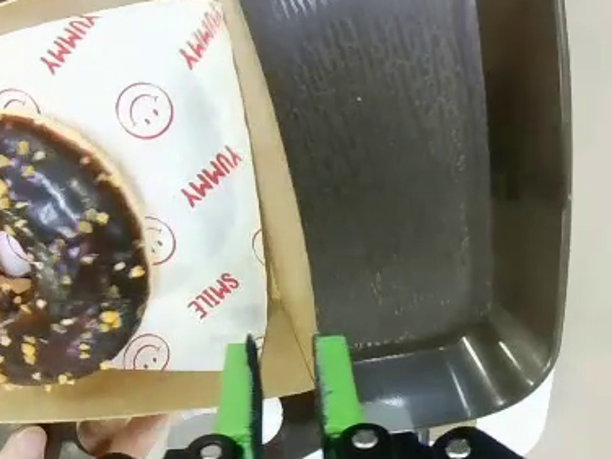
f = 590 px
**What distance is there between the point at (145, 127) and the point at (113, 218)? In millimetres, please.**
~28 mm

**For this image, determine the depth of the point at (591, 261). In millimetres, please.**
~447 mm

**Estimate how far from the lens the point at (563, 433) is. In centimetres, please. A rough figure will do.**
~53 cm

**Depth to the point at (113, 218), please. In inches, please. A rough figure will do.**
~6 in

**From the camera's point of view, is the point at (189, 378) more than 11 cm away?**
Yes

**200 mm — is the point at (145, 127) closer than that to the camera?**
Yes

